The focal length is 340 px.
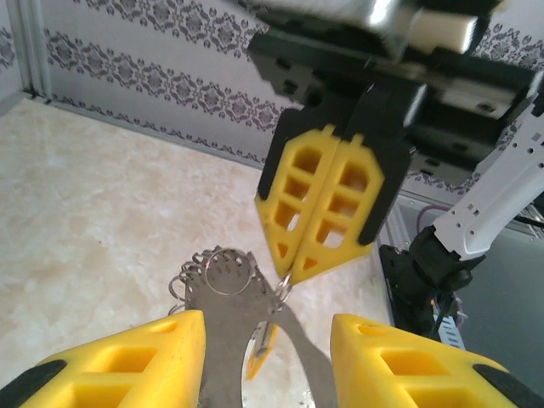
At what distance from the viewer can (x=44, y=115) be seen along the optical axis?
613mm

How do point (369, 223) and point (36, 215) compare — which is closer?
point (369, 223)

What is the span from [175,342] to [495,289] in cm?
75.4

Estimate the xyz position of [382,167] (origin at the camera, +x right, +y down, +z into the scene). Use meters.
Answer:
(0.041, -0.014, 0.117)

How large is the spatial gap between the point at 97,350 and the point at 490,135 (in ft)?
0.472

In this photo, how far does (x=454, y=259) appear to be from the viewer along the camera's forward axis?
45.3cm

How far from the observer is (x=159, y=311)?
1.371 feet

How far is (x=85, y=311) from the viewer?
39.0cm

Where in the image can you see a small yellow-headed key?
[260, 348]

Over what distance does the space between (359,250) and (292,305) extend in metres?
0.380

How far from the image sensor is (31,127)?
1.899ft

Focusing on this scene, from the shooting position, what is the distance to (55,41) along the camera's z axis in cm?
64.5

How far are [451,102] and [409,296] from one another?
47.3cm

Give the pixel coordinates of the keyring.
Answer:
(206, 276)

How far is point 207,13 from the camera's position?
0.594 meters

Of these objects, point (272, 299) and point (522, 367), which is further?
point (522, 367)

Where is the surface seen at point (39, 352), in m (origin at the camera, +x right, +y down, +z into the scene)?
(-0.238, 0.153, 0.347)

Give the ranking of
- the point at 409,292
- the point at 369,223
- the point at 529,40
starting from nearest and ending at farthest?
the point at 369,223 → the point at 409,292 → the point at 529,40

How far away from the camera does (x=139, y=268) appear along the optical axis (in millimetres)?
452
